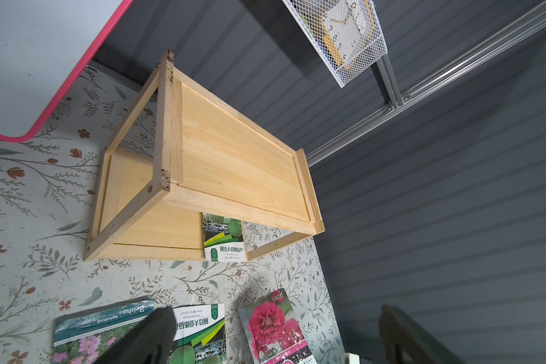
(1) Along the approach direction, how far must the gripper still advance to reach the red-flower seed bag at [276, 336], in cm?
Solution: Roughly 20.3 cm ahead of the tips.
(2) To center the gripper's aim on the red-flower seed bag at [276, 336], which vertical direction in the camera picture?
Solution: Shift down, then it points at the red-flower seed bag at [276, 336].
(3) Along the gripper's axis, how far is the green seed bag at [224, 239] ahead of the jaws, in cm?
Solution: Close to 32.0 cm.
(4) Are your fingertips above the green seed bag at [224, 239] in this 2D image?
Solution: No.
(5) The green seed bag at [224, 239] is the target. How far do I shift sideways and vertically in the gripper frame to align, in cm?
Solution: In the gripper frame, pointing the fingers straight at the green seed bag at [224, 239] calls for a shift of 10.8 cm to the left and 20.8 cm down.
